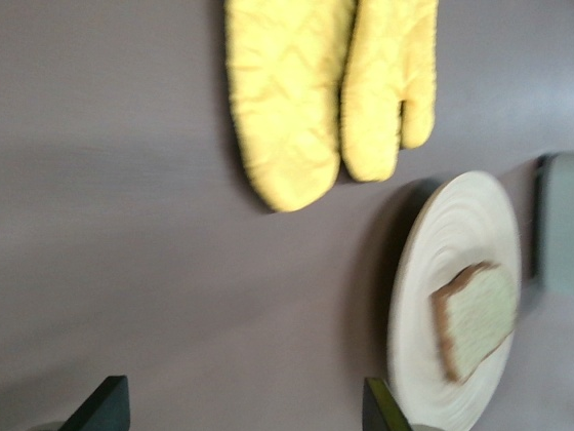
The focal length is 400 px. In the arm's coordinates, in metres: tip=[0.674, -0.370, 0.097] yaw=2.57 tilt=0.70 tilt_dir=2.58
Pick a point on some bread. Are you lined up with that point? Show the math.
Bread: pixel (476, 307)
Where the gripper would land, going straight down: (148, 346)
Gap right in the image ≈ 0.388 m
Gap up in the image ≈ -0.034 m, after correcting for the viewing angle (in raw pixels, the point is above the landing spot)
Image right, in the arm's axes = (cos(yaw), sin(yaw)) = (cos(2.57), sin(2.57)) = (-0.841, 0.541)
Image up, in the arm's axes = (-sin(yaw), cos(yaw)) = (-0.541, -0.841)
Move = gap right × image right + gap up × image up = 0.388 × (-0.841, 0.541) + (-0.034) × (-0.541, -0.841) = (-0.308, 0.239) m
New position = tip + move = (0.674, -0.370) + (-0.308, 0.239) = (0.366, -0.131) m
Length of the move = √((-0.308)² + 0.239²) = 0.390 m
Lined up (within 0.02 m)? 0.390 ≥ 0.02, so no
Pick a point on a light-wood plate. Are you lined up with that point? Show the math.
Light-wood plate: pixel (464, 226)
Where the gripper would land, going straight down: (148, 346)
Gap right in the image ≈ 0.377 m
Gap up in the image ≈ 0.062 m
Image right, in the arm's axes = (cos(yaw), sin(yaw)) = (cos(2.57), sin(2.57)) = (-0.841, 0.541)
Image up, in the arm's axes = (-sin(yaw), cos(yaw)) = (-0.541, -0.841)
Move = gap right × image right + gap up × image up = 0.377 × (-0.841, 0.541) + 0.062 × (-0.541, -0.841) = (-0.351, 0.152) m
New position = tip + move = (0.674, -0.370) + (-0.351, 0.152) = (0.323, -0.218) m
Length of the move = √((-0.351)² + 0.152²) = 0.382 m
Lined up (within 0.02 m)? 0.382 ≥ 0.02, so no
